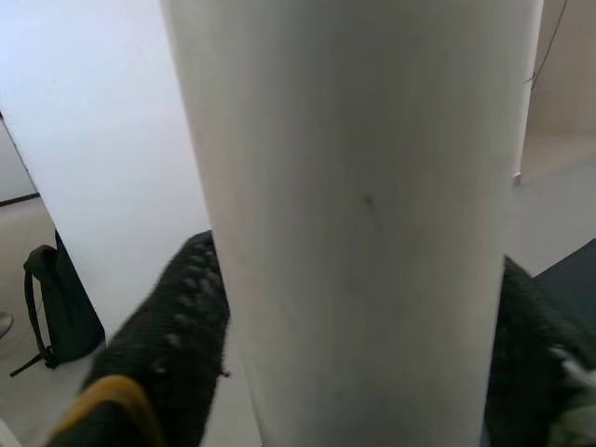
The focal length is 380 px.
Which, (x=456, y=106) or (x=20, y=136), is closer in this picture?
(x=456, y=106)

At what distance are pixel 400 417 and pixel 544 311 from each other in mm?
29

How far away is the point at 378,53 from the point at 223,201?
3.1 centimetres

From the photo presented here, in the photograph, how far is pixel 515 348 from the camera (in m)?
0.06

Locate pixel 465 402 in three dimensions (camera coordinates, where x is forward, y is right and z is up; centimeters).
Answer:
(6.4, 2.8, -3.2)

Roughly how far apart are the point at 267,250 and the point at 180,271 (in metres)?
0.02

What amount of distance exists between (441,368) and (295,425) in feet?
0.09

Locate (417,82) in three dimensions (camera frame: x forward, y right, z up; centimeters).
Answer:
(5.3, 1.7, 1.9)

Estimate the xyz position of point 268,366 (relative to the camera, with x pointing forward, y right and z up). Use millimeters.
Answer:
(64, -5, -26)

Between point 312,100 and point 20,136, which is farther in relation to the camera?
point 20,136

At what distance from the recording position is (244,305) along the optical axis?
0.207 feet

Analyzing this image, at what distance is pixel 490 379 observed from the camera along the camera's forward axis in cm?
6.6

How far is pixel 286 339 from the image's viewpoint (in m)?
0.06

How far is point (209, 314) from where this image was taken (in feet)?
0.22

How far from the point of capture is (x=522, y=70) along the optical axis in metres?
0.06

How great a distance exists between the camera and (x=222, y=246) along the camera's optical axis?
6.3cm

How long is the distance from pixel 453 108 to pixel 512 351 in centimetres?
4.2

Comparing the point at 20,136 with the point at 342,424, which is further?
the point at 20,136

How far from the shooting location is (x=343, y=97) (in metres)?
0.05

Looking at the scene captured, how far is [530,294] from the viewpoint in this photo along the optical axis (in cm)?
6.4
